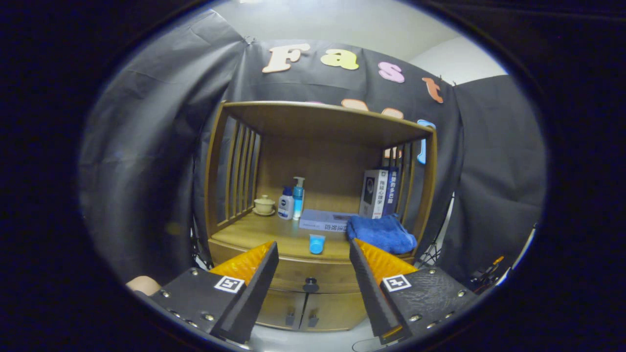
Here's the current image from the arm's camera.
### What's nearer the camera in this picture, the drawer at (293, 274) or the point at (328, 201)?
The drawer at (293, 274).

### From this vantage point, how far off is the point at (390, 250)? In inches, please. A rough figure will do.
13 in.

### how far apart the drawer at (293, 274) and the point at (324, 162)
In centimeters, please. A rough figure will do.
52 cm.

